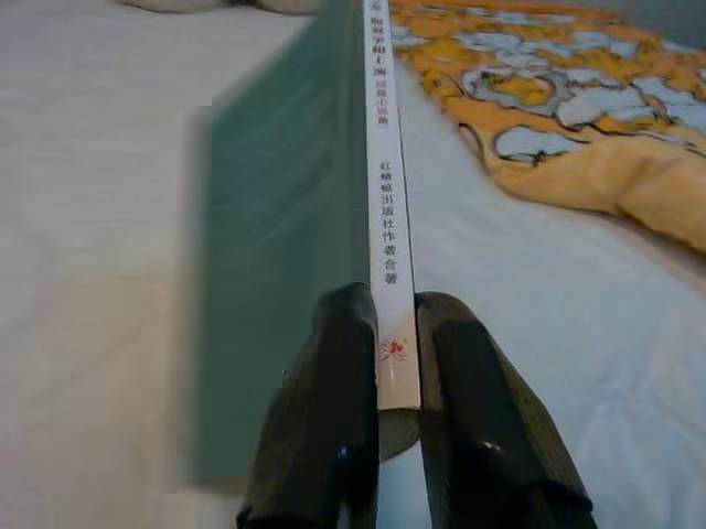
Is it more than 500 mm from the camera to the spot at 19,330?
no
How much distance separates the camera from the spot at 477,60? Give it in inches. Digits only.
32.1
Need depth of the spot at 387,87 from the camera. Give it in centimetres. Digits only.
12.9
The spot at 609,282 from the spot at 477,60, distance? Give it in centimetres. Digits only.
59.2
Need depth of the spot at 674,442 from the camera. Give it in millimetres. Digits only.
285
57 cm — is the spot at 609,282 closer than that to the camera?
yes
